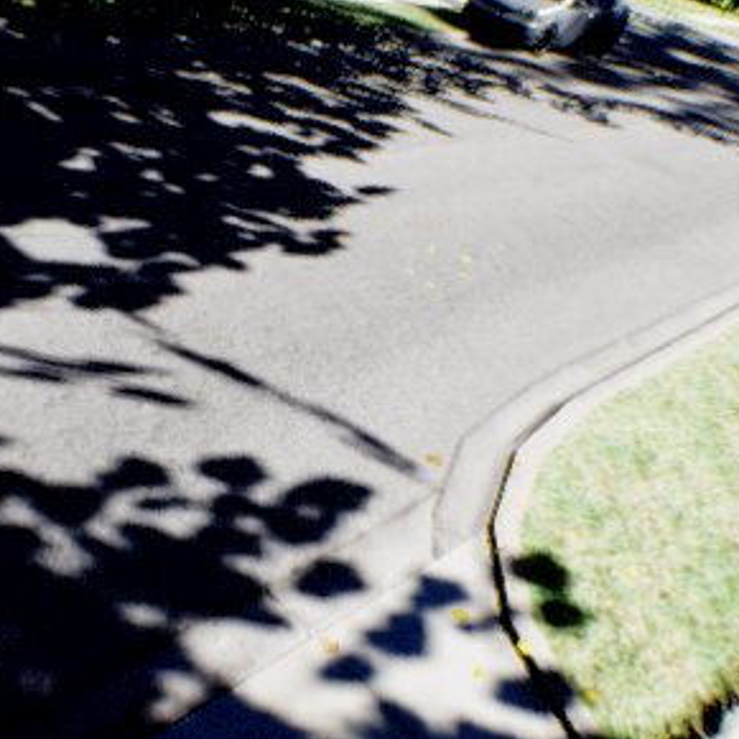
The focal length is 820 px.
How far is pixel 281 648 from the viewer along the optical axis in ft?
13.2

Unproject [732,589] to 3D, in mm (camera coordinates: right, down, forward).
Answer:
(2243, 1408, 5510)

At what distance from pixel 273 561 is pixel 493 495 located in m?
1.78

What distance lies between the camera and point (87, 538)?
4140 mm

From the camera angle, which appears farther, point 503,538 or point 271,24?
point 271,24

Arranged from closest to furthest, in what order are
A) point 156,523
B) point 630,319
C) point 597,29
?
point 156,523, point 630,319, point 597,29

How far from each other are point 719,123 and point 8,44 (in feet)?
48.1

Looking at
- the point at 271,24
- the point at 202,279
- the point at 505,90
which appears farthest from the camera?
the point at 505,90

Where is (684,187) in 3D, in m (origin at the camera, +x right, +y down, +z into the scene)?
(4.73, -2.78, 13.66)

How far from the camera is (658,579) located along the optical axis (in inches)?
210

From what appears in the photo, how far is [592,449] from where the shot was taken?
6340 mm

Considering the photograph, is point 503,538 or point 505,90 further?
point 505,90

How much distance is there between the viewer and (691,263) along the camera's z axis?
1083 cm

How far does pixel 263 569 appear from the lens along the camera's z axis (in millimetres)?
4396

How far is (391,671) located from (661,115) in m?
16.1

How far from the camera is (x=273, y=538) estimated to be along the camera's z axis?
4.61 meters

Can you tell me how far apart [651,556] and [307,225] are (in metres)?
4.54

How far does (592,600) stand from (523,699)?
3.04 ft

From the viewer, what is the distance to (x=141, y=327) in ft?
19.3

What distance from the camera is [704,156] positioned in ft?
51.7

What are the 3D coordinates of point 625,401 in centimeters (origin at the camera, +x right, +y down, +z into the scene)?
(205, 28, 712)

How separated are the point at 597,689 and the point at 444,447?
197 cm

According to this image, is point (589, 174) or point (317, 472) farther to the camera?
point (589, 174)
